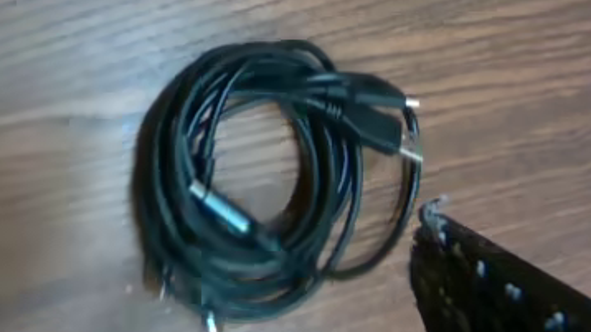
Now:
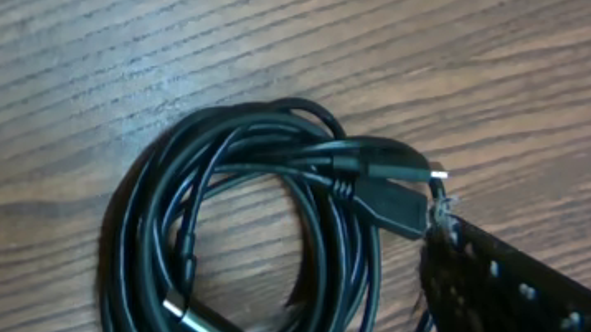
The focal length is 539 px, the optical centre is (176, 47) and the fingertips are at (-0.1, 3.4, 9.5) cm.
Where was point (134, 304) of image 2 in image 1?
[166, 190]
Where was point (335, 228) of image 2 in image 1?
[327, 148]
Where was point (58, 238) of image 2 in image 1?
[102, 145]
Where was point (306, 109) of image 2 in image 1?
[305, 49]
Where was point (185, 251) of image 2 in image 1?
[206, 154]
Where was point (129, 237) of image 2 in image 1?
[163, 138]
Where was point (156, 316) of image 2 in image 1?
[184, 199]
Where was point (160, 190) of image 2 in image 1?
[188, 104]
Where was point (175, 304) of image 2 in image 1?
[199, 189]
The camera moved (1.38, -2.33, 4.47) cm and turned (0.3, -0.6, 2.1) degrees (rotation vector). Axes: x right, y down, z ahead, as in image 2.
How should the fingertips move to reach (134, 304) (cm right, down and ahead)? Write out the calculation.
Same point in image 1: (166, 190)
Lens distortion: small
Without the rotation = (166, 190) rotated by (-0.3, 0.6, -2.1) degrees = (177, 193)
Parallax in y = 193 − 304 = -111 px
Pixels from centre = 193 − 47 = 146 px
Depth = (focal length × move down − pixels from centre × move ahead) / parallax = (539 × (-2.33) − 146 × 4.47) / (-111) = (-1255.87 − 652.62) / (-111) = -1908.49 / (-111) = 17.2 cm
Right of the camera = (x − centre x) × depth / focal length = (134 − 176) × 17.2 / 539 = -1.3 cm
Down from the camera = (y − centre y) × depth / focal length = (304 − 47) × 17.2 / 539 = 8.2 cm
Offset = (right, down, depth) − fingertips = (-1.3, 8.2, 17.2) − (-0.1, 3.4, 9.5) = (-1.2, 4.8, 7.7) cm
Between the fingers? no
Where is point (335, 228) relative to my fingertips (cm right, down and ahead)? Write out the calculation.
Same point in image 1: (327, 148)
Lens distortion: small
Without the rotation = (327, 148) rotated by (-0.3, 0.6, -2.1) degrees = (337, 146)
Parallax in y = 146 − 228 = -82 px
Pixels from centre = 146 − 47 = 99 px
Depth = (focal length × move down − pixels from centre × move ahead) / parallax = (539 × (-2.33) − 99 × 4.47) / (-82) = (-1255.87 − 442.53) / (-82) = -1698.4 / (-82) = 20.7 cm
Right of the camera = (x − centre x) × depth / focal length = (335 − 176) × 20.7 / 539 = 6.1 cm
Down from the camera = (y − centre y) × depth / focal length = (228 − 47) × 20.7 / 539 = 7.0 cm
Offset = (right, down, depth) − fingertips = (6.1, 7.0, 20.7) − (-0.1, 3.4, 9.5) = (6.2, 3.6, 11.2) cm
Between the fingers? no
